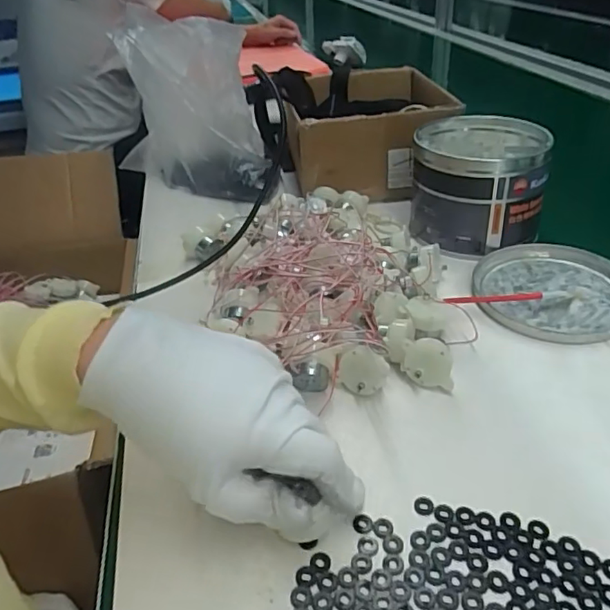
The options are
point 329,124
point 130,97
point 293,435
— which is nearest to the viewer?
point 293,435

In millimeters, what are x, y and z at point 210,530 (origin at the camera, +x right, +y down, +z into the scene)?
(-52, 123, 316)

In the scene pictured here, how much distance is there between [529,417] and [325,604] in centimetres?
17.7

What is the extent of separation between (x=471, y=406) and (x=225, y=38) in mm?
522

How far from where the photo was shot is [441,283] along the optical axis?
0.493 metres

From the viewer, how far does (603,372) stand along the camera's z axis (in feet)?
1.277

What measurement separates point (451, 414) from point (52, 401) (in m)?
0.247

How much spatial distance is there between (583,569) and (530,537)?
26 mm

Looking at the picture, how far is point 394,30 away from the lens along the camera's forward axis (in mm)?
1798

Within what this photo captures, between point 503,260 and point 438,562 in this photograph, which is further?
point 503,260

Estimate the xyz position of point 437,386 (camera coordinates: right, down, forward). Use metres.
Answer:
(0.093, 0.055, 0.386)

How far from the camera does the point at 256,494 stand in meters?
0.282

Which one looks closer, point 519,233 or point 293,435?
point 293,435

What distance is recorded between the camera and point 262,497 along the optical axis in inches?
11.16

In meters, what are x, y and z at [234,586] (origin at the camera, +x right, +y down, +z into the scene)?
(-0.035, 0.140, 0.290)

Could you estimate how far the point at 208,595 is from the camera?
28.7cm

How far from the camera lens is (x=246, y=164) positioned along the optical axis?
0.645 meters

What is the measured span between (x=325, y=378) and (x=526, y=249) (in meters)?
0.252

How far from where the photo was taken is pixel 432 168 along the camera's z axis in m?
0.497

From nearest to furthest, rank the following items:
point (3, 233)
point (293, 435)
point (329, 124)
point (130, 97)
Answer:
point (293, 435) < point (329, 124) < point (3, 233) < point (130, 97)

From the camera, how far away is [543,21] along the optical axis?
1850mm

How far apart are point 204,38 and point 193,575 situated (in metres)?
0.563

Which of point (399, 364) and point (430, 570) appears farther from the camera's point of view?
point (399, 364)
